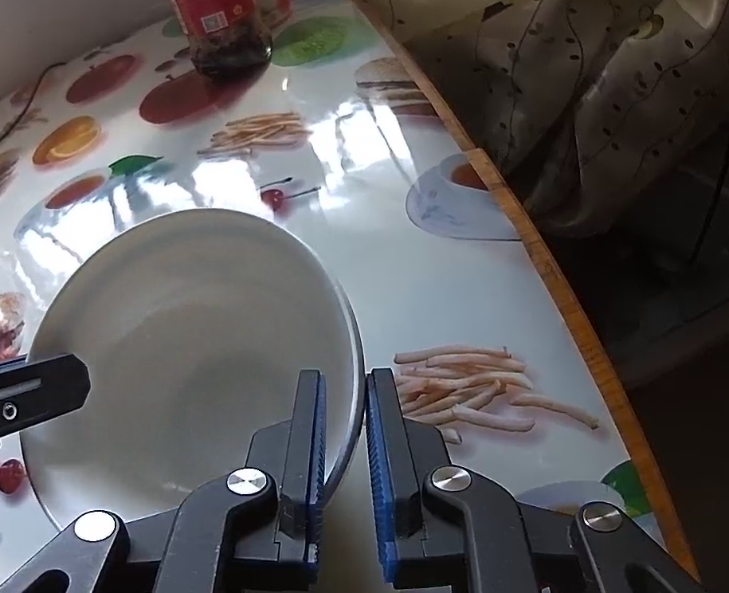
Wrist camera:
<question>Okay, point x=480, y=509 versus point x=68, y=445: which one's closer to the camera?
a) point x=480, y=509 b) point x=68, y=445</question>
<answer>a</answer>
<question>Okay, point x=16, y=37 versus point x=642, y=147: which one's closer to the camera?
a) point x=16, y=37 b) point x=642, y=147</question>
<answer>b</answer>
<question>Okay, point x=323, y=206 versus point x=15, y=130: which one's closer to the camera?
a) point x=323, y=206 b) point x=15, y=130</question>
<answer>a</answer>
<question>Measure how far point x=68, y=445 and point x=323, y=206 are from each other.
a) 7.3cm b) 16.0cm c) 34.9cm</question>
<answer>b</answer>
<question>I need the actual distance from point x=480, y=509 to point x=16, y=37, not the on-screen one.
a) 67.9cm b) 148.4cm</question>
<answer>a</answer>
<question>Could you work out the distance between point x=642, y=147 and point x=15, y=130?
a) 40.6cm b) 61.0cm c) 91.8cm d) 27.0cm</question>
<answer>b</answer>
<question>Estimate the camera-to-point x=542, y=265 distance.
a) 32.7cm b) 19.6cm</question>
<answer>b</answer>
